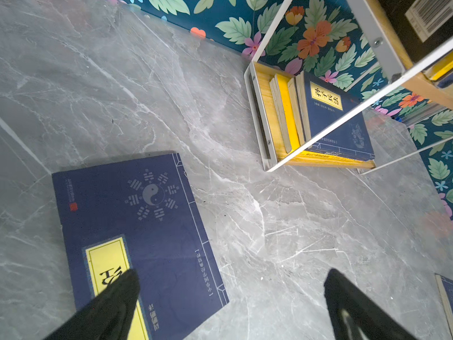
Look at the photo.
As the image shows it, is the navy book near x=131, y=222 left or right of the printed yellow label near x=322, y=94? Answer: left
To place the cover near x=347, y=143 at the navy book, which direction across the image would it travel, left or right? Answer: left
If the robot picked up the navy book and carried it to the printed yellow label, would that object end up farther from the camera or closer to it than where it started? Answer: farther
